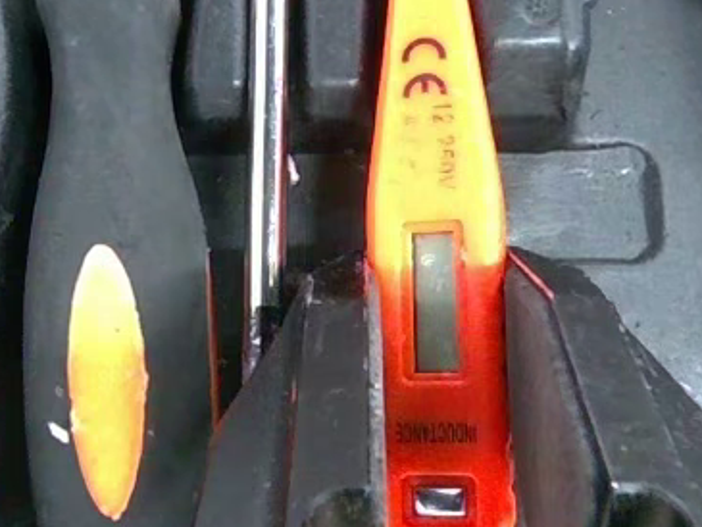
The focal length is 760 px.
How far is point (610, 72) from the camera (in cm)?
12.1
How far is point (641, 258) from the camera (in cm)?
11.8
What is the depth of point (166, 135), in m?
0.097
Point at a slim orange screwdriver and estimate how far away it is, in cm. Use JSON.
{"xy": [422, 214], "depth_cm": 8.9}
